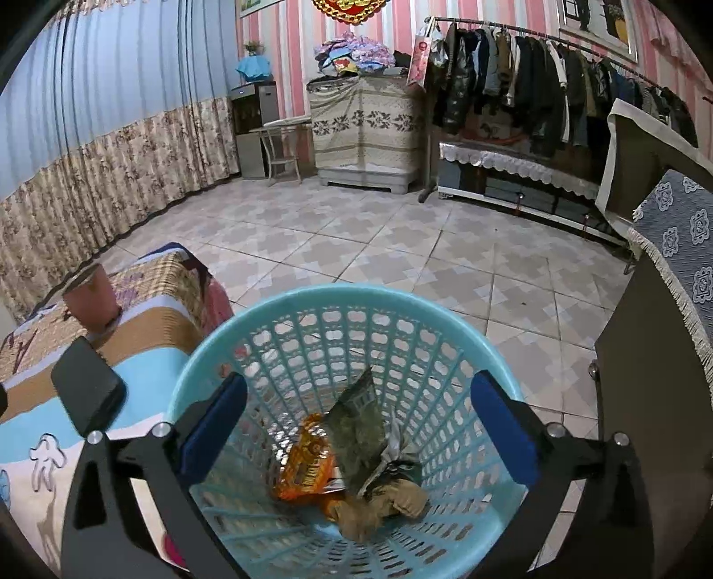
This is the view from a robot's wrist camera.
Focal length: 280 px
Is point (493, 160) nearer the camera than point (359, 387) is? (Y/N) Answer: N
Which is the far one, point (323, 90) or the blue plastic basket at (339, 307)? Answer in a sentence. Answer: That would be point (323, 90).
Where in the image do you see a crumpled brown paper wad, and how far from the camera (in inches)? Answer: (379, 508), 9 in
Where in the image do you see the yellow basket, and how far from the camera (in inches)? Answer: I can't see the yellow basket here.
